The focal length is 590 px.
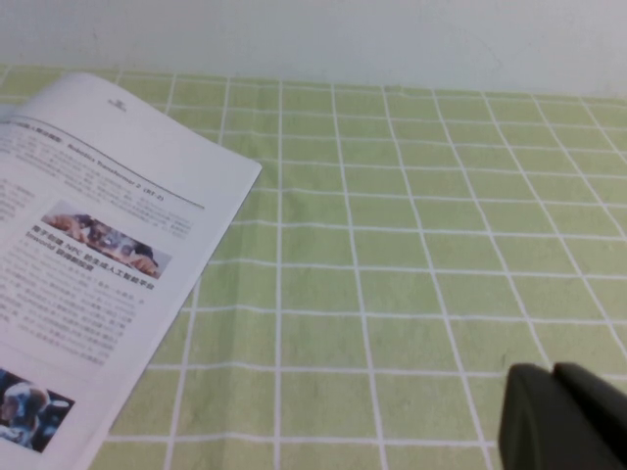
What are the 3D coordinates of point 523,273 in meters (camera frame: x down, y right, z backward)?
(0.016, 0.134, -0.378)

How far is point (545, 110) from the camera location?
54.8 cm

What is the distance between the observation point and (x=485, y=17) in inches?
20.21

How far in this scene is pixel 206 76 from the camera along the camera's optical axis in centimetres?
53.6

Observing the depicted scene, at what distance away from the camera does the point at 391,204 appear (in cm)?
42.1

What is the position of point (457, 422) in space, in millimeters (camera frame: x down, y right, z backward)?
(85, 71, -291)

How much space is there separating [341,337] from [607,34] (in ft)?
1.305

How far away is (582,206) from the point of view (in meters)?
0.441

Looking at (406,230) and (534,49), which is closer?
(406,230)

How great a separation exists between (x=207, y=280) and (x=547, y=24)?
382 mm

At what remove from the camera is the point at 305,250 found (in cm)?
37.4

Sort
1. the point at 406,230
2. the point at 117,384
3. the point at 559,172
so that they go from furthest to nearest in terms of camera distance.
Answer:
1. the point at 559,172
2. the point at 406,230
3. the point at 117,384

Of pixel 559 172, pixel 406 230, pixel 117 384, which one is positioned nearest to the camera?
pixel 117 384

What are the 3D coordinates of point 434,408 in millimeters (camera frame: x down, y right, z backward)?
(80, 61, -295)

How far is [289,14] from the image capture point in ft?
1.659

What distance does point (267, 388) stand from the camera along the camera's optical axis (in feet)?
0.965

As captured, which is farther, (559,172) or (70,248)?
(559,172)

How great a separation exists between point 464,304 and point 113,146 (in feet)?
0.888

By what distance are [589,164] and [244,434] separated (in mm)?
364

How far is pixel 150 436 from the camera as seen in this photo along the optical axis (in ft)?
0.888

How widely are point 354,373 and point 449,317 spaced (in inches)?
2.86

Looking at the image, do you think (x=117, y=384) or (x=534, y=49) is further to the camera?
(x=534, y=49)

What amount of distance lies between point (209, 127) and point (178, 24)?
0.105m
